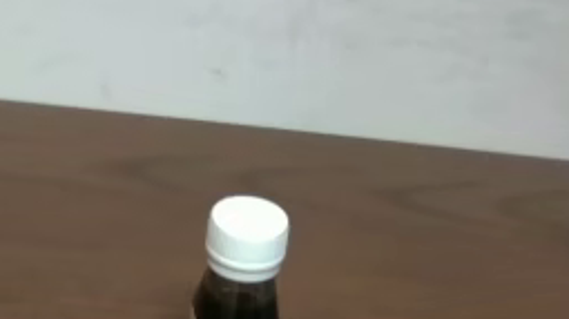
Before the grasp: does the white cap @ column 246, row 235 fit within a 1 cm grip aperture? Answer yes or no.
no

